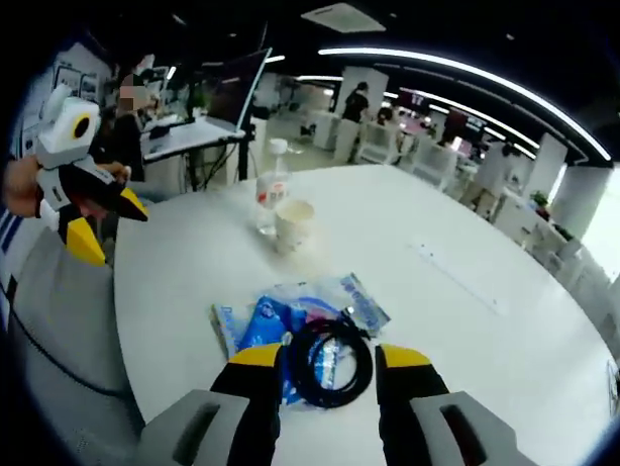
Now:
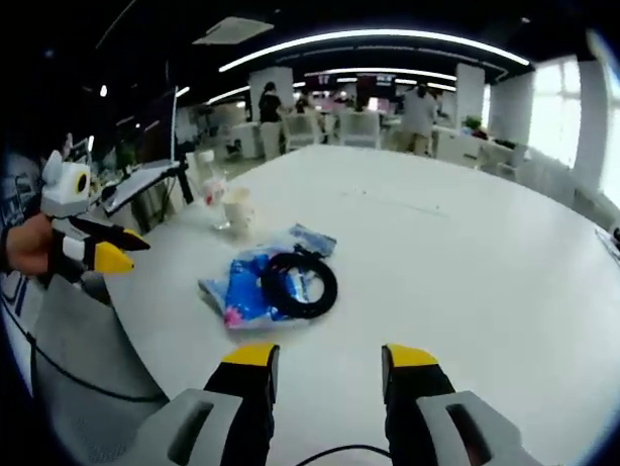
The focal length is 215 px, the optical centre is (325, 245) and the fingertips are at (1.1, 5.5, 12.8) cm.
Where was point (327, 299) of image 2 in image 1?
[354, 389]
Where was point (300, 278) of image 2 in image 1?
[334, 354]
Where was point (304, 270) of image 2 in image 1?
[341, 343]
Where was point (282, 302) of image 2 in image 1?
[303, 382]
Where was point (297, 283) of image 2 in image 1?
[328, 359]
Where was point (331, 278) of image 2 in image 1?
[368, 368]
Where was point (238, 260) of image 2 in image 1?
[270, 298]
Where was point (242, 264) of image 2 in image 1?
[273, 306]
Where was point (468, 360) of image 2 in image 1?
out of view
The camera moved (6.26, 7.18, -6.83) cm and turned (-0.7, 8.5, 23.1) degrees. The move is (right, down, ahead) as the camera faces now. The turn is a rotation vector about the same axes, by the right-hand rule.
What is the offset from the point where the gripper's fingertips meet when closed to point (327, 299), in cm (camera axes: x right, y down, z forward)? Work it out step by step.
Same point in image 1: (354, 389)
Lens distortion: too large to triangulate
Estimated depth ≈ 27.8 cm
Right of the camera = (x - centre x) × depth / focal length = (327 - 325) × 27.8 / 215 = 0.3 cm
Down from the camera = (y - centre y) × depth / focal length = (299 - 245) × 27.8 / 215 = 7.0 cm
Offset = (right, down, depth) - fingertips = (0.3, 7.0, 27.8) - (1.1, 5.5, 12.8) = (-0.8, 1.5, 15.0) cm
Would the fingertips close on that exact spot? no
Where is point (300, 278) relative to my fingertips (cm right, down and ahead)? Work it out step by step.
Same point in image 1: (334, 354)
Lens distortion: too large to triangulate
Estimated depth ≈ 30.9 cm
Right of the camera ≈ -3.6 cm
Down from the camera ≈ 4.9 cm
Offset = (right, down, depth) - fingertips = (-3.6, 4.9, 30.9) - (1.1, 5.5, 12.8) = (-4.7, -0.6, 18.1) cm
Would the fingertips close on that exact spot? no
